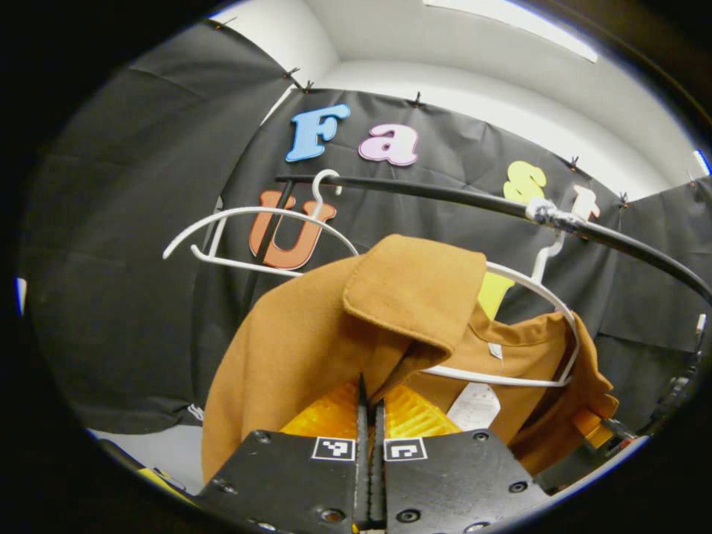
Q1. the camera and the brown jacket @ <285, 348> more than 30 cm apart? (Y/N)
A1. N

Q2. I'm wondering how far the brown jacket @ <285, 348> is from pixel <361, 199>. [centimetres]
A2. 69.4 cm

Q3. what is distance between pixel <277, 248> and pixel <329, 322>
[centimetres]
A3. 68.3 cm

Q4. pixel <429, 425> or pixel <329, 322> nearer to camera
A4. Pixel <429, 425>

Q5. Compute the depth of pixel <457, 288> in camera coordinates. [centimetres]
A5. 11.1 cm

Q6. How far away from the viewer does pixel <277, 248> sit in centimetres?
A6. 76.7 cm

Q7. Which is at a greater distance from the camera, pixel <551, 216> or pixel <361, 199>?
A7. Pixel <361, 199>

